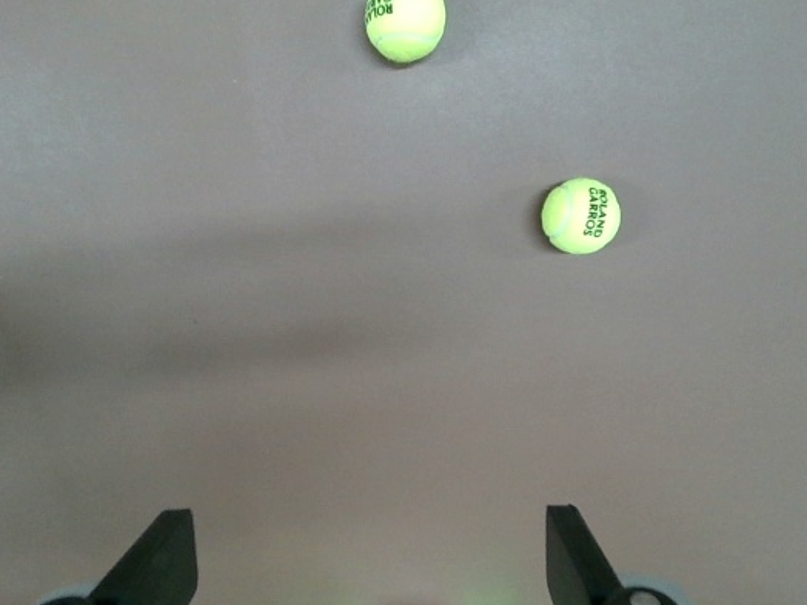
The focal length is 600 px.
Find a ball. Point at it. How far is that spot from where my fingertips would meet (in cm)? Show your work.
Where the fingertips would meet: pixel (371, 516), depth ≈ 16.4 cm
Ball: pixel (404, 8), depth ≈ 47.0 cm
Forward = object depth − fingertip depth = 47.0 − 16.4 = 30.6 cm
Right of the fingertips ≈ 0.6 cm
Down from the fingertips ≈ -29.1 cm
Distance = √(forward² + right² + down²) = √(30.6² + 0.6² + (-29.1)²) = 42.2 cm
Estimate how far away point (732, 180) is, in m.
0.568
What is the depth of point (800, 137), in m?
0.556
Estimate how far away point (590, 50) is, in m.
0.536
